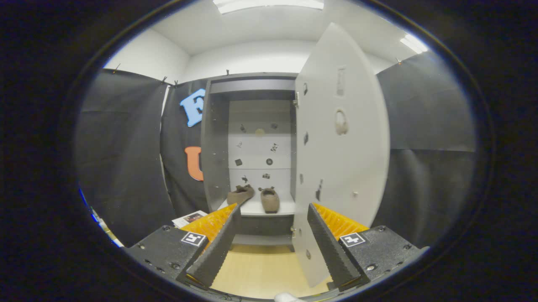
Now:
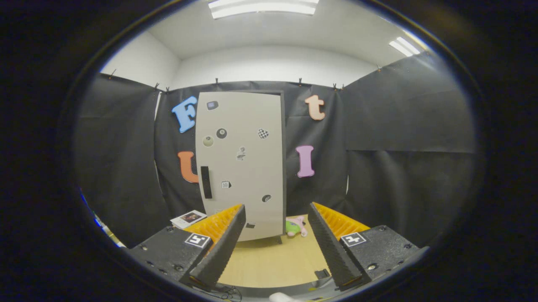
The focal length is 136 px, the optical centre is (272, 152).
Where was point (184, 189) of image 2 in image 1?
[190, 187]
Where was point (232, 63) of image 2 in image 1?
[244, 55]
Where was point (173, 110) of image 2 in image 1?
[181, 103]
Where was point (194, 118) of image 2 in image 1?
[202, 111]
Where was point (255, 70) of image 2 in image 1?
[269, 62]
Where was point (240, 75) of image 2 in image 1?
[253, 67]
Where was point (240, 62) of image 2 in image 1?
[253, 54]
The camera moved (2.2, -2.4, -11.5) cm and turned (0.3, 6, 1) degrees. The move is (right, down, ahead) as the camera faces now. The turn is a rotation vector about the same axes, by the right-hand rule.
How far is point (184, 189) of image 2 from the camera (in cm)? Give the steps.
Match in image 1: (190, 187)
Lens distortion: too large to triangulate
Estimated depth ≈ 97.5 cm
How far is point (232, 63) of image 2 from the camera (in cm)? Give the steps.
Match in image 1: (244, 55)
Lens distortion: too large to triangulate
Estimated depth ≈ 112.5 cm
